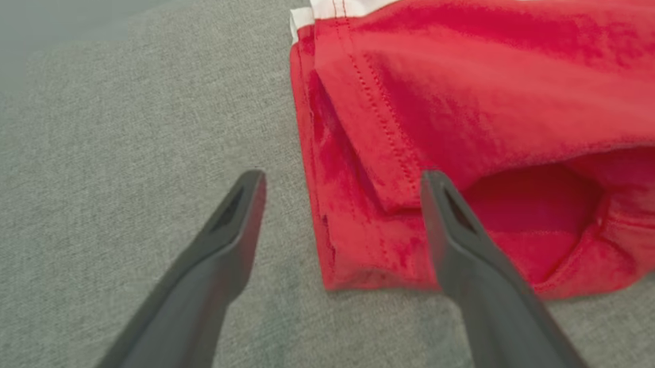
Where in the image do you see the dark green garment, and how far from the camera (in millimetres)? No dark green garment in view, so I can't say.
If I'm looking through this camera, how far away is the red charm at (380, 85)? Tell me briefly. There isn't a red charm in this view.
